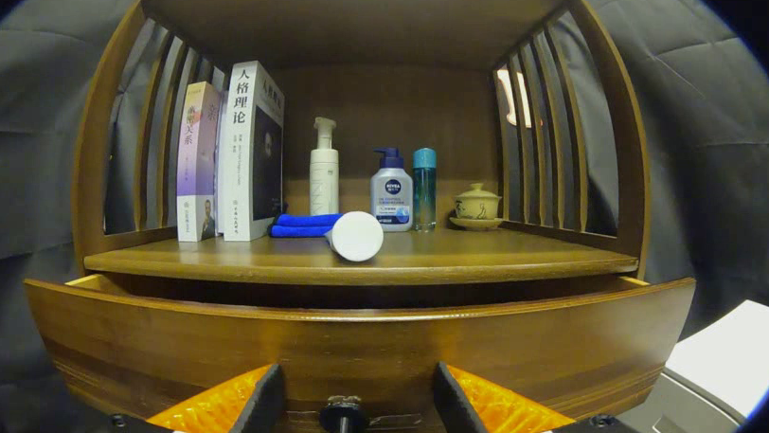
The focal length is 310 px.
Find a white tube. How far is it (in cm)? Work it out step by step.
Location: (355, 236)
Edge pixels: (337, 220), (377, 253)
Span in the image = sqrt((377 - 337)^2 + (253 - 220)^2) = 52 px
True span: about 3.8 cm
Distance = focal length * true span / span in the image = 310 * 3.8 / 52 = 22.7 cm
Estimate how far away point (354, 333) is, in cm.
13.7
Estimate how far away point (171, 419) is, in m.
0.078
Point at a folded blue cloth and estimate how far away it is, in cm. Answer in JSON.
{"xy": [304, 225], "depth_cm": 38.1}
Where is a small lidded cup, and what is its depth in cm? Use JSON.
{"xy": [477, 204], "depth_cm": 44.9}
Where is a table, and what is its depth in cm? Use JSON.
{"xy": [491, 260], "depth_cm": 23.7}
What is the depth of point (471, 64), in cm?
47.9
